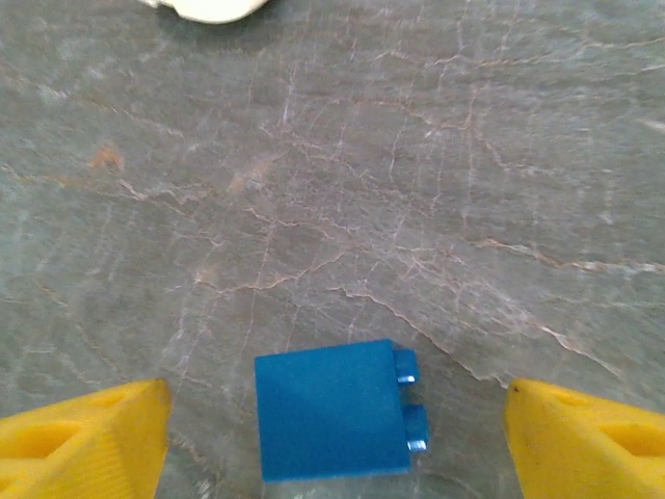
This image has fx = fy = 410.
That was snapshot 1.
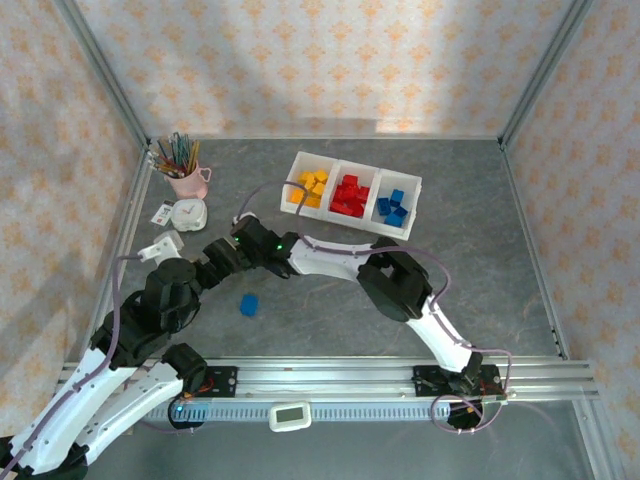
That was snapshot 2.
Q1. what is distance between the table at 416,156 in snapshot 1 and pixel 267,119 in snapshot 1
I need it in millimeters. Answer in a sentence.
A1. They're about 65 millimetres apart.

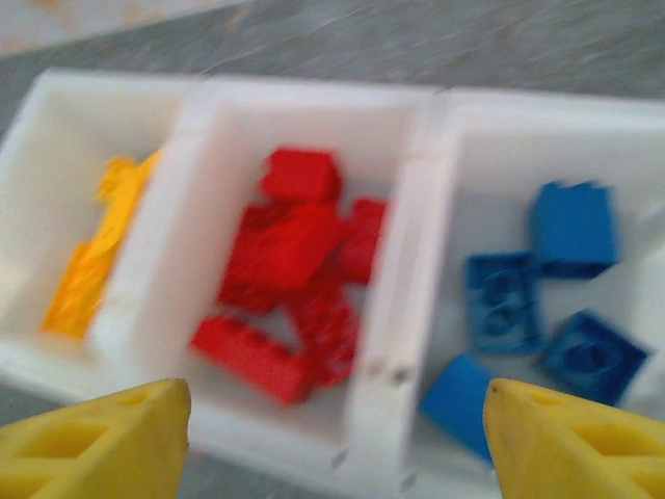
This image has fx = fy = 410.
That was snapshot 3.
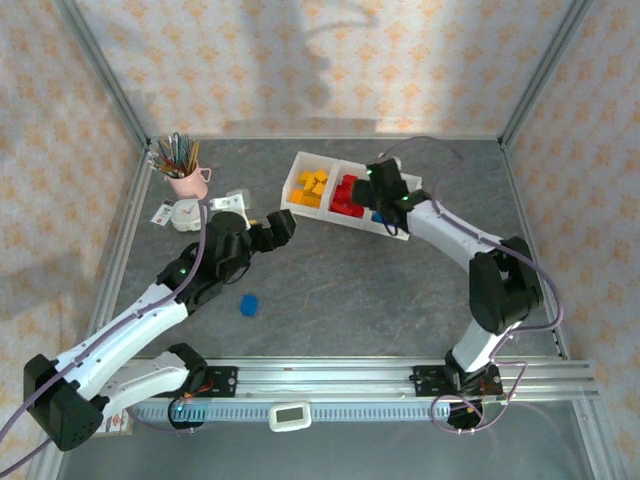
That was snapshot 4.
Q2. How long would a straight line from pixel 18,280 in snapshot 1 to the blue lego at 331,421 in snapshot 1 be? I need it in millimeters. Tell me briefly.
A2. Just about 163 millimetres.

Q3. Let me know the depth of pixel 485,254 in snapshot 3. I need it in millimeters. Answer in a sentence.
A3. The depth is 227 millimetres.

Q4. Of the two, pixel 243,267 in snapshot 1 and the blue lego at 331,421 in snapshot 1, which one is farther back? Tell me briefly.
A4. Farther: pixel 243,267 in snapshot 1

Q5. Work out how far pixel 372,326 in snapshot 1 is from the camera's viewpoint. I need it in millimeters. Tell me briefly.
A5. 139 millimetres, roughly.

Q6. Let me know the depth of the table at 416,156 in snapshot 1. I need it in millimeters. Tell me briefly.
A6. Roughly 151 millimetres.

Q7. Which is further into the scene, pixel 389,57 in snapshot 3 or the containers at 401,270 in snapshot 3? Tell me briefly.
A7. Pixel 389,57 in snapshot 3, by depth.

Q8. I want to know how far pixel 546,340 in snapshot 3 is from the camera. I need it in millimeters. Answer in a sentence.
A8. The camera is 206 millimetres from pixel 546,340 in snapshot 3.

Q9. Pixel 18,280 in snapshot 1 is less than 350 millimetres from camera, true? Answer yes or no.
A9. Yes.

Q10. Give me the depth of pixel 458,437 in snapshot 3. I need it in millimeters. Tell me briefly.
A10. Roughly 174 millimetres.

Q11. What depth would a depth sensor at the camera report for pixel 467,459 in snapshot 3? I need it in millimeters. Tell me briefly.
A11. 195 millimetres or so.

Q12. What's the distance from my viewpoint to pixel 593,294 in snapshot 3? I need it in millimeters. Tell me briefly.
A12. Depth: 208 millimetres.

